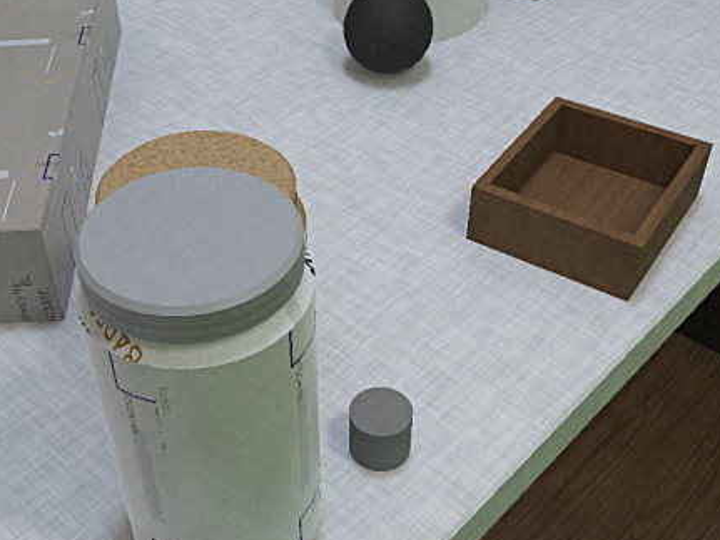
Assess if pixel (655, 275) is at a larger distance from the camera than the cylinder seen at (380, 428).
1. No 2. Yes
Answer: 2
How far is it from the cylinder seen at (380, 428) over to the jar seen at (206, 370)?
1. 29.2 inches 2. 9.1 inches 3. 5.1 inches 4. 16.3 inches
Answer: 3
Check whether the distance from the camera to the jar seen at (206, 370) exceeds 5 inches.
1. Yes 2. No
Answer: 1
Could you work out the distance between pixel (655, 275) and pixel (32, 512)?
1. 5.7 inches 2. 12.2 inches 3. 2.6 inches
Answer: 2
how far away is pixel (284, 407) from the camera in this shot
1. 11.9 inches 2. 4.2 inches 3. 7.1 inches 4. 2.5 inches
Answer: 1
Quick one: depth of pixel (32, 512)?
1. 31.9 inches 2. 15.0 inches 3. 7.0 inches
Answer: 2
Check whether pixel (259, 258) lies at a greater depth than pixel (308, 432).
1. No 2. Yes
Answer: 1
